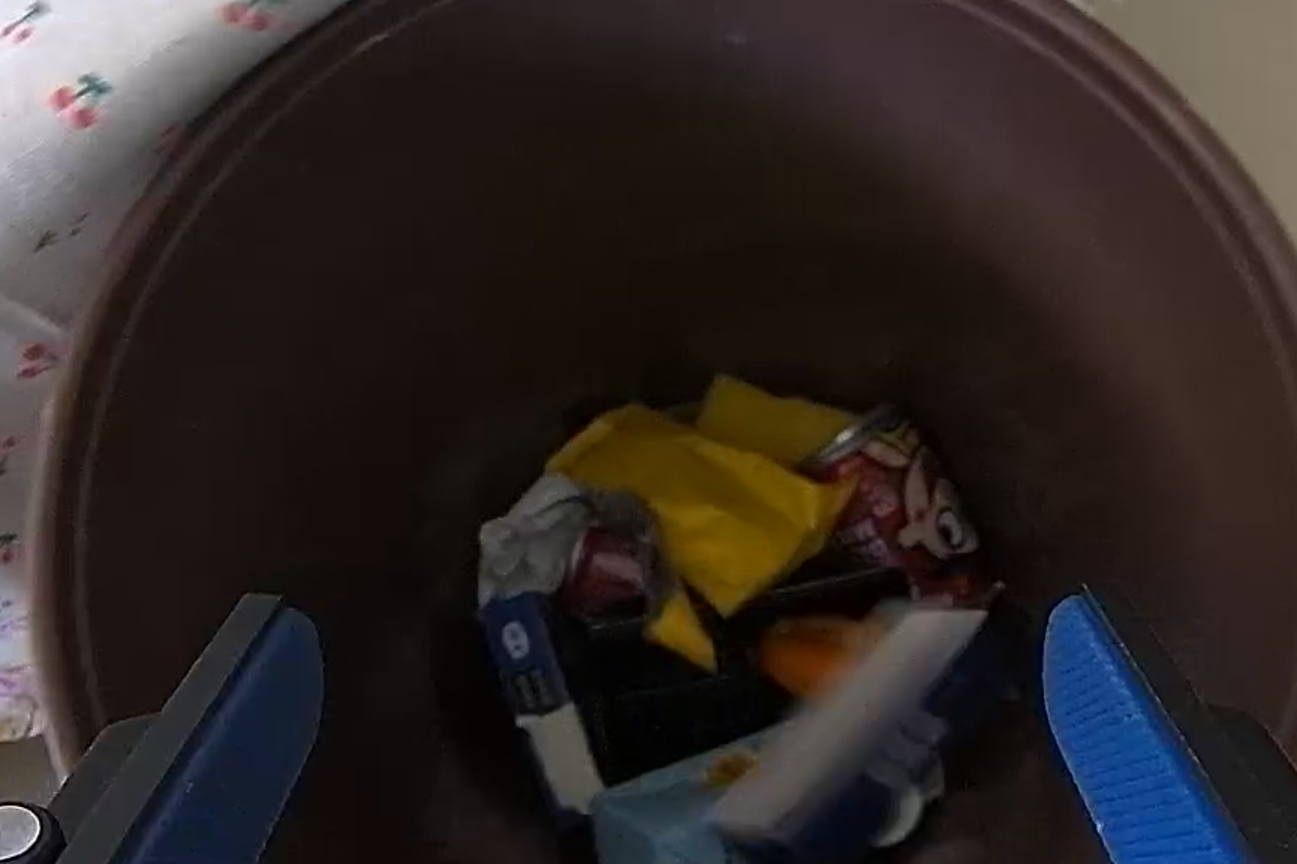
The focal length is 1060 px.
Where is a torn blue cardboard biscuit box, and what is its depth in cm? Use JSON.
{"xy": [837, 734], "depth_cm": 30.5}
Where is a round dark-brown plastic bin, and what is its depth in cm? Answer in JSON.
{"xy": [1260, 331], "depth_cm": 17.7}
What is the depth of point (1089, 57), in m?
0.205
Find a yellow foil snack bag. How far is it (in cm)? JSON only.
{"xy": [719, 496], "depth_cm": 37.9}
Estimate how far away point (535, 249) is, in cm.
29.8
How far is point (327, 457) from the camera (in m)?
0.280
